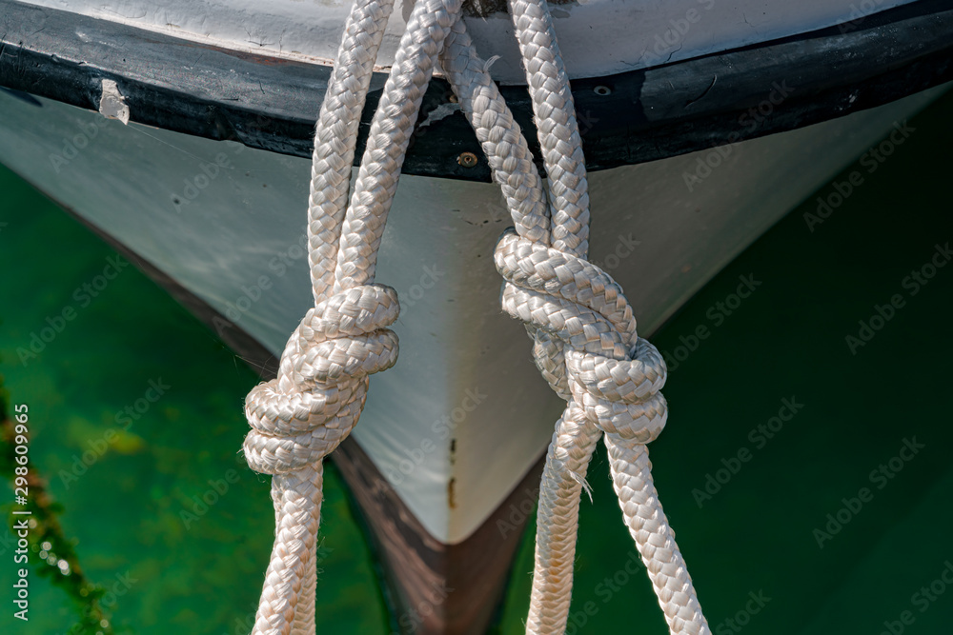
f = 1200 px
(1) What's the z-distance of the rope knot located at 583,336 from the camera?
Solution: Approximately 54.7 cm.
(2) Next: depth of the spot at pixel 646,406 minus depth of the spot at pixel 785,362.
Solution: My estimate is -16.7 cm.
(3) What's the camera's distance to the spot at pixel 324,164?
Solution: Depth: 55.0 cm.
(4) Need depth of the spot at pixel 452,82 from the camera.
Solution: About 54.6 cm.
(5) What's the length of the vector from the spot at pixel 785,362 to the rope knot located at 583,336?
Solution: They're about 22.3 cm apart.
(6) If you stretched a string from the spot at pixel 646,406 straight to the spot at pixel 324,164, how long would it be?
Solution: About 18.5 cm apart.
